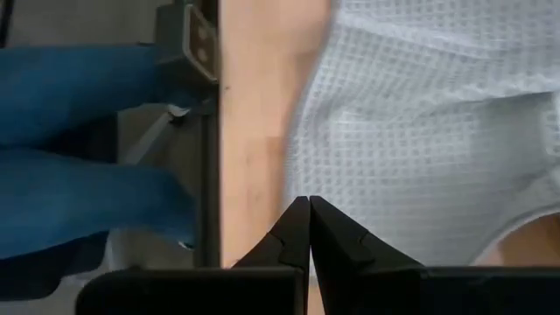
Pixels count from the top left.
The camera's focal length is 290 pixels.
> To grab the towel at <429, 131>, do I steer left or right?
Right
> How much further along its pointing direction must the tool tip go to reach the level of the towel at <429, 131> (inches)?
3.6 inches
